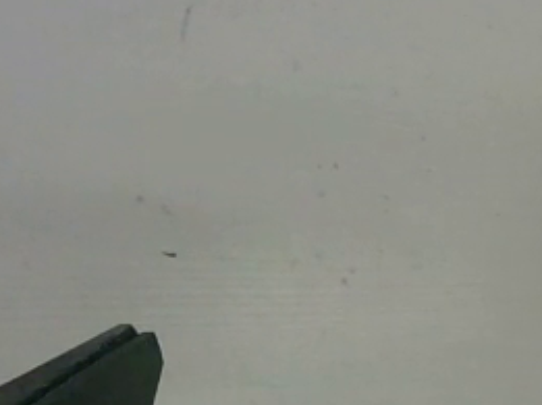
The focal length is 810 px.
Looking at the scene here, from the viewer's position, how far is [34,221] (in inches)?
14.72

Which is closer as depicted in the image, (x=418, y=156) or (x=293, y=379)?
(x=293, y=379)

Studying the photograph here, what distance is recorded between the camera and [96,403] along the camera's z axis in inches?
4.95

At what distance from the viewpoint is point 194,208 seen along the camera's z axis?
1.281 ft

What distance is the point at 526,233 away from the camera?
42.6 cm

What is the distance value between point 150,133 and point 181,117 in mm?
17

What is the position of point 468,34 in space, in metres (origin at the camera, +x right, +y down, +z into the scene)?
(0.112, -0.096, 0.454)

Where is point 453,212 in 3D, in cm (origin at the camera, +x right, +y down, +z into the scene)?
(9.6, 0.5, 42.0)

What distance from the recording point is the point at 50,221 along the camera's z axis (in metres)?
0.375

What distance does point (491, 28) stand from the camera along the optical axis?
45.9 cm

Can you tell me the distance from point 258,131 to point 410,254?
0.097 metres

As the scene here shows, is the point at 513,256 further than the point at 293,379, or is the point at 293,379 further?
the point at 513,256

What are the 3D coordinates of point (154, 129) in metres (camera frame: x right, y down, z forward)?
(-0.053, -0.034, 0.398)

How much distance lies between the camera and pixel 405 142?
0.425 meters

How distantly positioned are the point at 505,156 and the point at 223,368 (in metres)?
0.192

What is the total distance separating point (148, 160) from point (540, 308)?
214 millimetres

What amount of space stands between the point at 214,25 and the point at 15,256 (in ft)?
0.479

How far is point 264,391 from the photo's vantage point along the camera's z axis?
0.373 metres

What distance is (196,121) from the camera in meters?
0.403

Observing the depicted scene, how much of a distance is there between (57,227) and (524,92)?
259 millimetres
